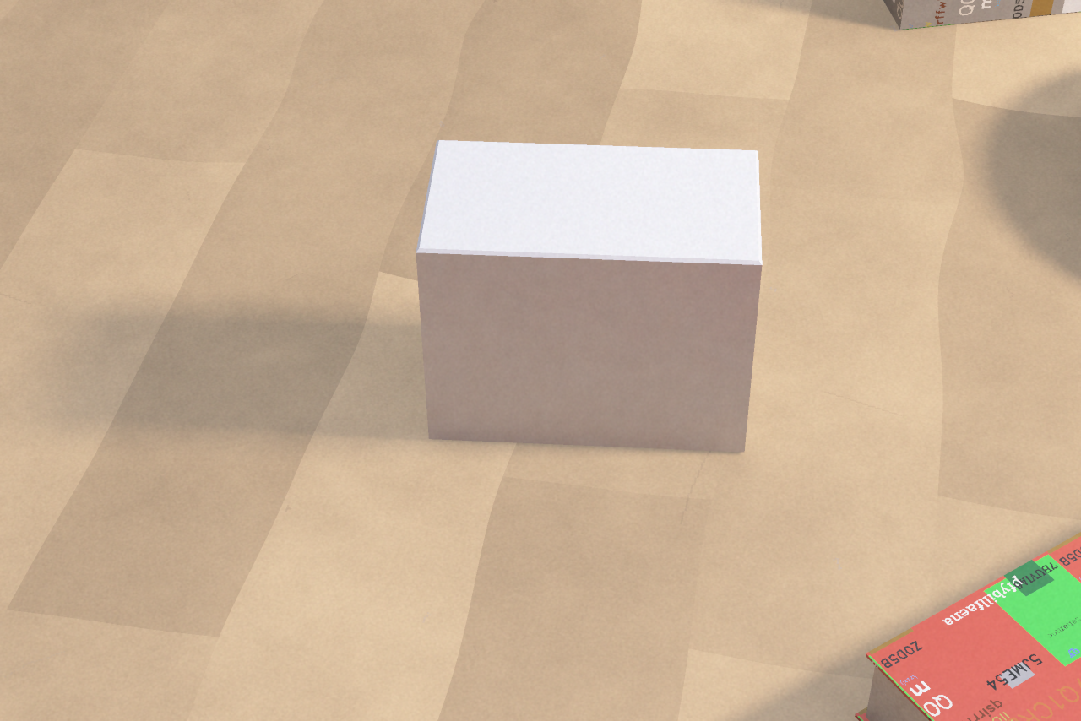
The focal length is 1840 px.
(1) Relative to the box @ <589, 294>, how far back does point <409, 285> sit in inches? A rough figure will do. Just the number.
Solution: 3
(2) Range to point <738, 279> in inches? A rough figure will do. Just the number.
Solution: 18
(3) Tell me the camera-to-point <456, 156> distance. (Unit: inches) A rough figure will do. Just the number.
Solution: 19
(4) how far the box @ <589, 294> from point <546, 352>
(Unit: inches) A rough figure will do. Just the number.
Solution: 1
